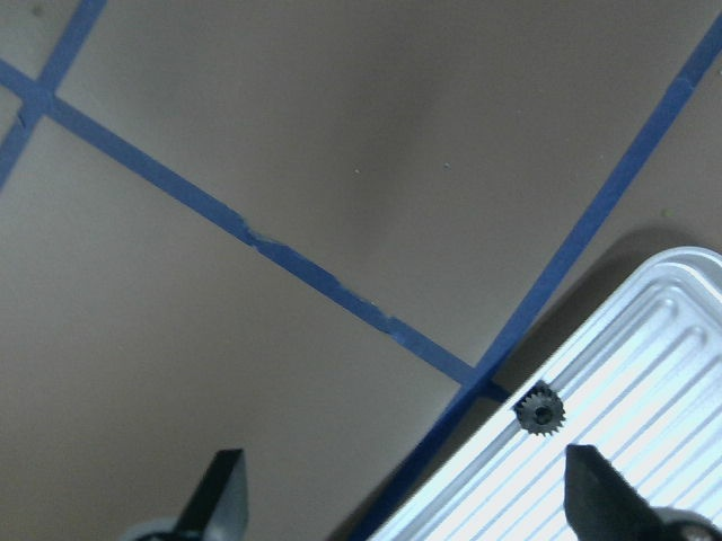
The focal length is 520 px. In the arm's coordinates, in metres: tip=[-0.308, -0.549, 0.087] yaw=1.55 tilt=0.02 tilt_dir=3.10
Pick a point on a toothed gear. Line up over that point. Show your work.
Toothed gear: pixel (539, 410)
Spot straight below the gripper: (388, 374)
Gap right in the picture ~ 0.068 m
Gap up in the picture ~ -0.016 m
Picture right, in the arm's axes = (cos(yaw), sin(yaw)) = (cos(1.55), sin(1.55)) = (0.021, 1.000)
Picture up, in the arm's axes = (-sin(yaw), cos(yaw)) = (-1.000, 0.021)
Move = gap right * picture right + gap up * picture up = 0.068 * (0.021, 1.000) + (-0.016) * (-1.000, 0.021) = (0.017, 0.068) m
Goal = tip + move = (-0.308, -0.549) + (0.017, 0.068) = (-0.291, -0.481) m
Length of the move = sqrt(0.017**2 + 0.068**2) = 0.070 m
Lined up before the move (within 0.02 m)? 0.070 >= 0.02, so no
